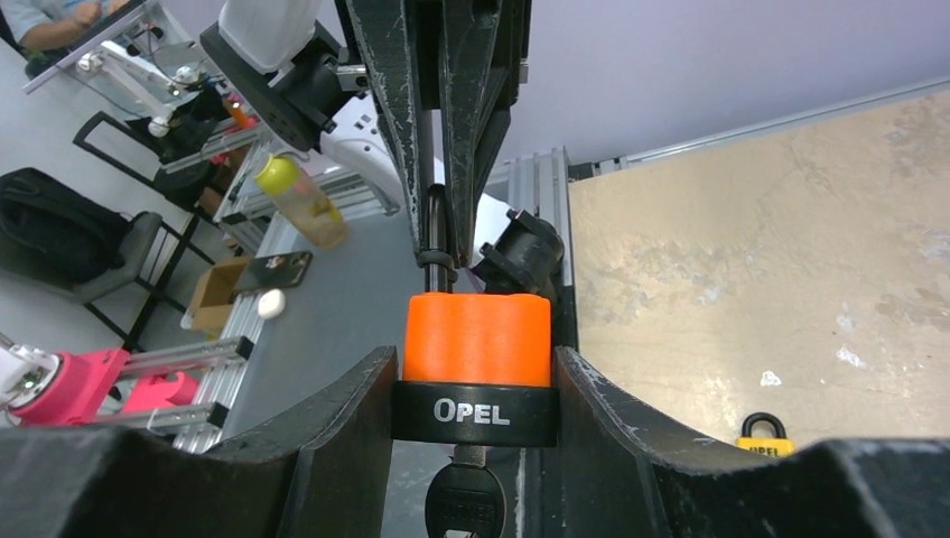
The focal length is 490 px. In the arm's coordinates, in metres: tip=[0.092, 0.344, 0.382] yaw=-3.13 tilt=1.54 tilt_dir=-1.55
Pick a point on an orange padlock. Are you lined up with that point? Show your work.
Orange padlock: at (476, 336)
Spot straight below the gripper: (477, 361)
Gap right in the picture ≈ 0.006 m
Gap up in the picture ≈ -0.002 m
Picture right, in the arm's axes = (cos(yaw), sin(yaw)) = (cos(-3.13), sin(-3.13)) = (-1.000, -0.012)
Picture up, in the arm's axes = (-sin(yaw), cos(yaw)) = (0.012, -1.000)
Move = gap right · picture right + gap up · picture up = 0.006 · (-1.000, -0.012) + (-0.002) · (0.012, -1.000) = (-0.006, 0.002) m
New position = tip + move = (0.092, 0.344) + (-0.006, 0.002) = (0.086, 0.346) m
Distance to move = √((-0.006)² + 0.002²) = 0.006 m
Lined up (within 0.02 m)? 0.006 < 0.02, so yes
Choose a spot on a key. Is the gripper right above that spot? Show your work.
Key: at (464, 502)
Spot straight below the gripper: (477, 361)
Gap right in the picture ≈ -0.006 m
Gap up in the picture ≈ -0.038 m
Picture right, in the arm's axes = (cos(yaw), sin(yaw)) = (cos(-3.13), sin(-3.13)) = (-1.000, -0.012)
Picture up, in the arm's axes = (-sin(yaw), cos(yaw)) = (0.012, -1.000)
Move = gap right · picture right + gap up · picture up = -0.006 · (-1.000, -0.012) + (-0.038) · (0.012, -1.000) = (0.006, 0.038) m
New position = tip + move = (0.092, 0.344) + (0.006, 0.038) = (0.098, 0.382) m
Distance to move = √(0.006² + 0.038²) = 0.038 m
Lined up (within 0.02 m)? 0.038 ≥ 0.02, so no
